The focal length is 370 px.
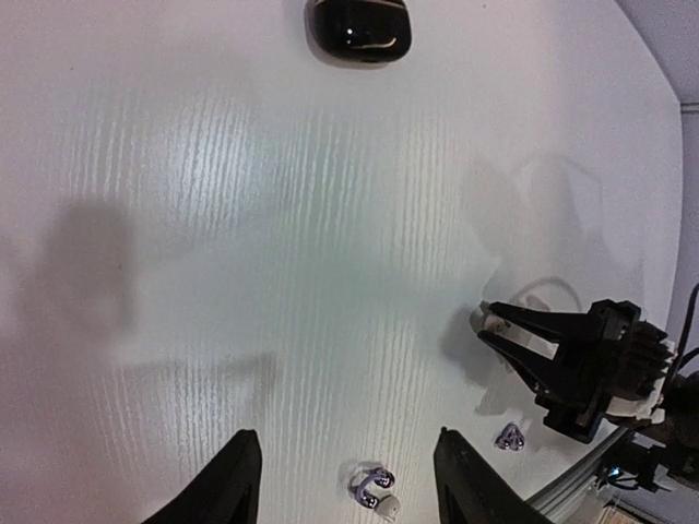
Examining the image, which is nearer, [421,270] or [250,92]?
[250,92]

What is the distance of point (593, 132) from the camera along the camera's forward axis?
0.314 metres

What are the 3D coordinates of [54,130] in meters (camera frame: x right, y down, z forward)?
(-0.124, -0.054, 0.118)

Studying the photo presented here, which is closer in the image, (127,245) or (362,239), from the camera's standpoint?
(127,245)

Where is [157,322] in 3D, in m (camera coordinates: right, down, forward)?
(-0.085, 0.030, 0.152)

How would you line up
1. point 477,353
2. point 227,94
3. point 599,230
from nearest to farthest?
point 227,94 → point 477,353 → point 599,230

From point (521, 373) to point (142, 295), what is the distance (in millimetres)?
252

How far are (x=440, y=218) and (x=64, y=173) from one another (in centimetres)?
20.2

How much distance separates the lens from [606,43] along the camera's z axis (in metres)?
0.330

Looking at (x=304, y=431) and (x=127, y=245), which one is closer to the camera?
(x=127, y=245)

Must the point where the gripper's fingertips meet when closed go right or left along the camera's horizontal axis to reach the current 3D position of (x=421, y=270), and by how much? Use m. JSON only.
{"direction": "right", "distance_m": 0.044}

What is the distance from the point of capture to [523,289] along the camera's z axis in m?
0.275

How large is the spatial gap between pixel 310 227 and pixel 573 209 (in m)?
0.263

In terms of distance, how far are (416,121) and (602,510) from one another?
1103mm

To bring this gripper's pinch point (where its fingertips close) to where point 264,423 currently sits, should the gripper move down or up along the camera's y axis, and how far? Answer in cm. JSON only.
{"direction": "down", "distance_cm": 3.7}

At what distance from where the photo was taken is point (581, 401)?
0.647 ft

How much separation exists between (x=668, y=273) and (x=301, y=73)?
790mm

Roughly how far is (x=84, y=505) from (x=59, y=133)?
19.1 centimetres

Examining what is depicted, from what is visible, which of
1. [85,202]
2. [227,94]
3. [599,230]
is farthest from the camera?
[599,230]

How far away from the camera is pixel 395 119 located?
19.7 centimetres

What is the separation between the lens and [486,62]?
22.7cm

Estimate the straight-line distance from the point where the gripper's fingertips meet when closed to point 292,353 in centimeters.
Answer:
9.8

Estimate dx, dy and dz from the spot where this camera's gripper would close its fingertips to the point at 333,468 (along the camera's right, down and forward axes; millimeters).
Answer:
(-8, 82, 117)

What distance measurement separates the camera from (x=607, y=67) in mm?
330

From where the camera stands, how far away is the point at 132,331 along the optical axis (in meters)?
0.147

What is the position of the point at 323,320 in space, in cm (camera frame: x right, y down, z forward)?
(-1.2, 3.3, 19.2)

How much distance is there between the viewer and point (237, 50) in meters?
0.151
